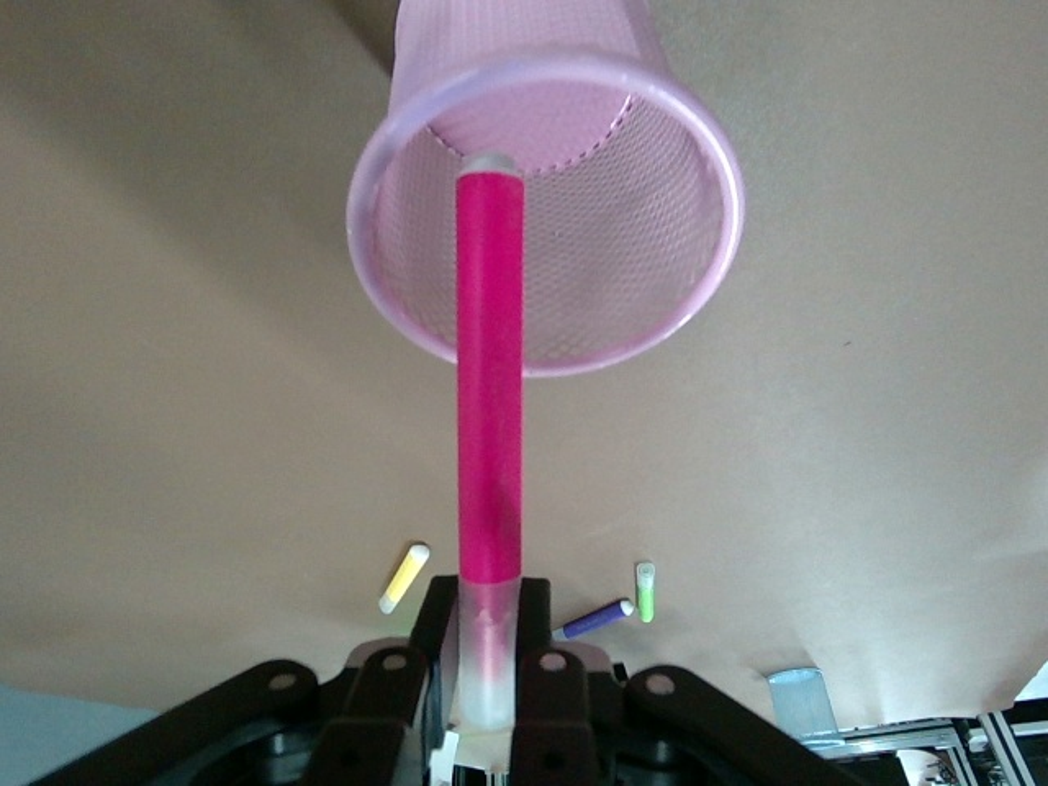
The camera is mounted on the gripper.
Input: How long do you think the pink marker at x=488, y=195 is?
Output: Maybe 5.4 in.
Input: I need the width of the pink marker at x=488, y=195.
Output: It's about 0.6 in across.
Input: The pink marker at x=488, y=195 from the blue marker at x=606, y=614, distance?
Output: 22.7 in or so.
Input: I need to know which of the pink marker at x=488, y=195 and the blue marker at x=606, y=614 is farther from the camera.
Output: My answer is the blue marker.
